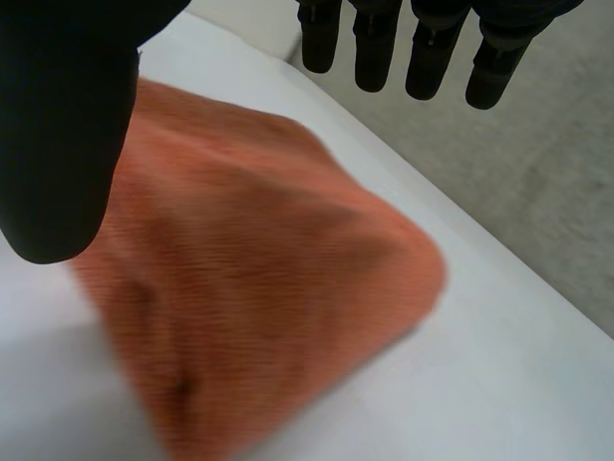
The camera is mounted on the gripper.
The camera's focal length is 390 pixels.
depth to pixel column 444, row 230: 0.497 metres
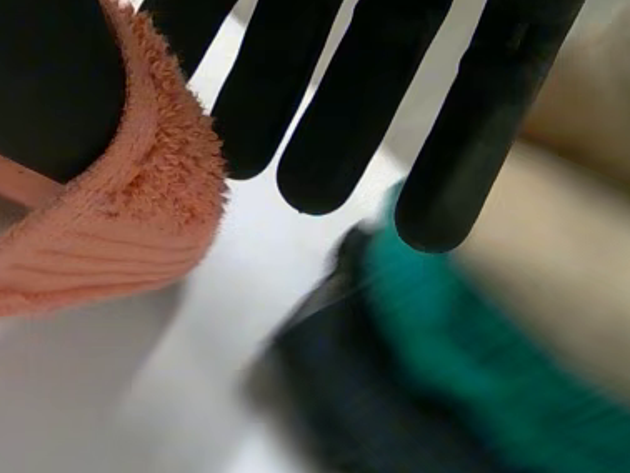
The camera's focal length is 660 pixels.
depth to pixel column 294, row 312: 0.370 metres
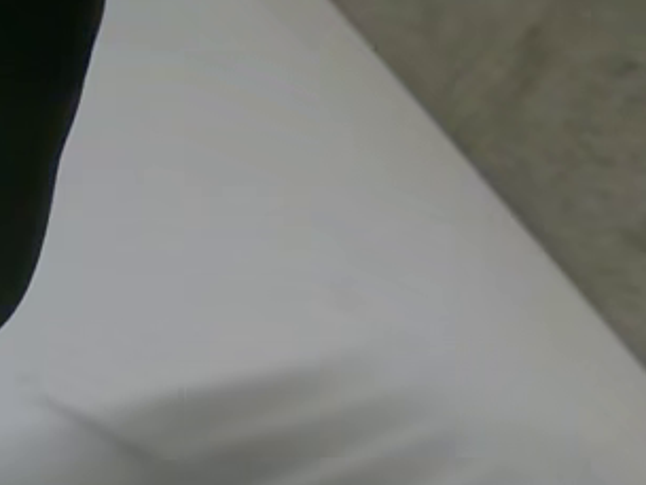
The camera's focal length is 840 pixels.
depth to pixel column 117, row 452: 0.237 metres
